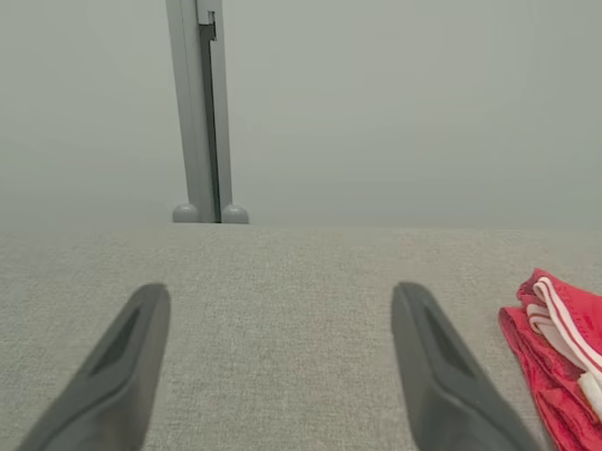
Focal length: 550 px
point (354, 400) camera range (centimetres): 27.2
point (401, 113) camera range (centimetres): 73.7
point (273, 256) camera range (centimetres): 41.0
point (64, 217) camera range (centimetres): 79.8
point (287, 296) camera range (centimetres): 35.7
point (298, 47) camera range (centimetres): 70.3
